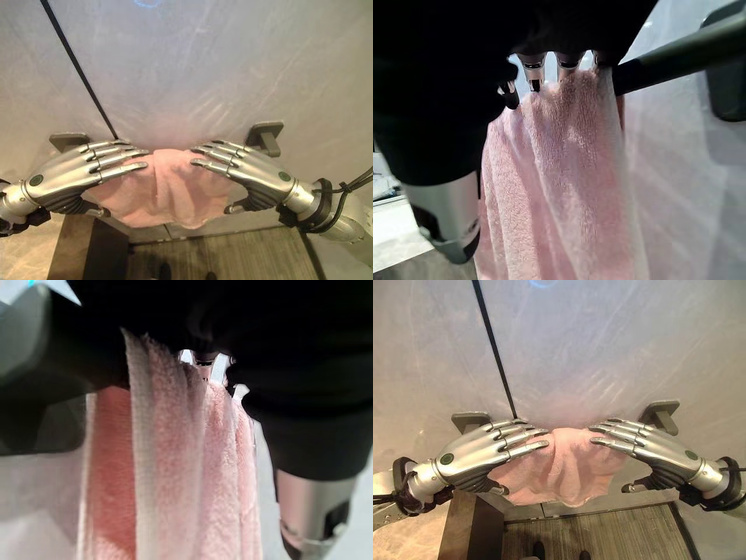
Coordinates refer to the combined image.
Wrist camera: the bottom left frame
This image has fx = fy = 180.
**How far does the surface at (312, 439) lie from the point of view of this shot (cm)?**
7.4 cm

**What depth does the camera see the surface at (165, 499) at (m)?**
0.125 m

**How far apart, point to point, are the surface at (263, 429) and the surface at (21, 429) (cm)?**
13.0 cm

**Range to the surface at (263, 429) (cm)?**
9.3 cm

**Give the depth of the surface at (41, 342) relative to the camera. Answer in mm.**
66 mm

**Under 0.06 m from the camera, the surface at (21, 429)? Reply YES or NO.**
NO

